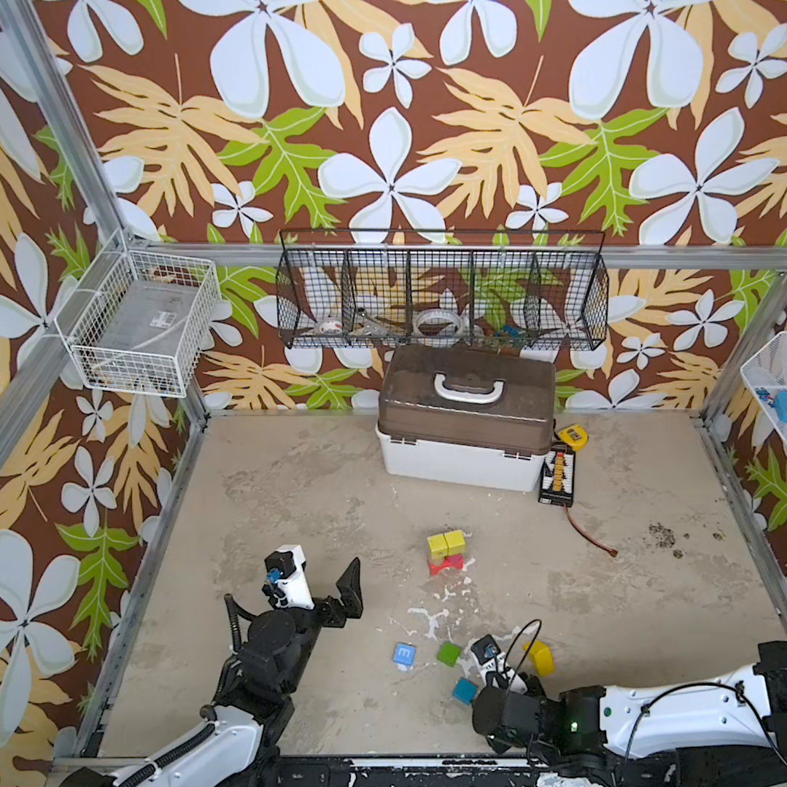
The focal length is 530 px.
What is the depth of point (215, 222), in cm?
92.1
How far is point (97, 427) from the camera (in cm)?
88.9
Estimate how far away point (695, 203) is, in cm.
89.6
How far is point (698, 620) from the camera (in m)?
0.944
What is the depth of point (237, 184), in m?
0.869
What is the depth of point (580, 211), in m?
0.901
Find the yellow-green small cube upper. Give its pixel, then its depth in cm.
(455, 541), 91.9 cm
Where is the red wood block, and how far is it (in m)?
(449, 561), 0.955 m
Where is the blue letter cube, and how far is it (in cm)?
(404, 652), 87.0 cm
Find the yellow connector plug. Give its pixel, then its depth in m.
(574, 435), 1.161 m
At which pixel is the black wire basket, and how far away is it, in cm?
(349, 287), 98.3 cm
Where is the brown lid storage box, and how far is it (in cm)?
(477, 418), 93.5 cm
